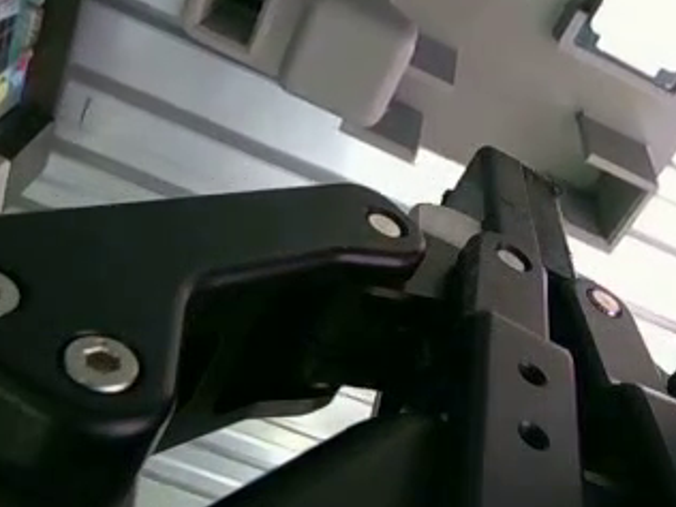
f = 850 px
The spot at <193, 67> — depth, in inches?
15 in
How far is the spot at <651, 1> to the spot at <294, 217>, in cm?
26 cm
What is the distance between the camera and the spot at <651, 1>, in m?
0.31 m
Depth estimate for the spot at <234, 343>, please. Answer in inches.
4 in
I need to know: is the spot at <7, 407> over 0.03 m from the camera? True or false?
true
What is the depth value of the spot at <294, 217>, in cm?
10 cm
